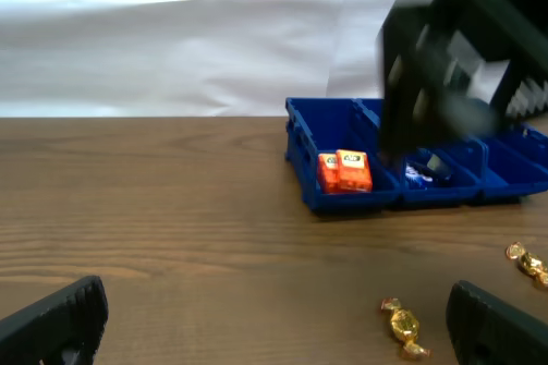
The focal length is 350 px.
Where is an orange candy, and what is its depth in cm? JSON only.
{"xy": [353, 160], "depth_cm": 40.6}
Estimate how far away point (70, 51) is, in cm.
52.7
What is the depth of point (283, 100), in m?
0.61
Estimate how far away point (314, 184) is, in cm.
37.5
